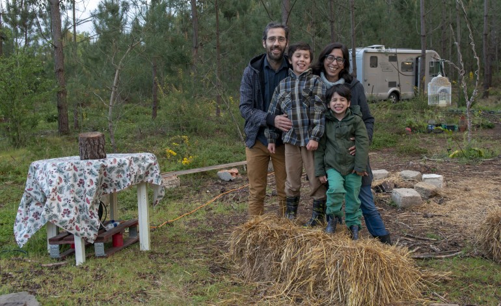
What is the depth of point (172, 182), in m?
6.857
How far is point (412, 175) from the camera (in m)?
6.277
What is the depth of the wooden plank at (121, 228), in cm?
424.6
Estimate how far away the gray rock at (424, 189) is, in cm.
559.8
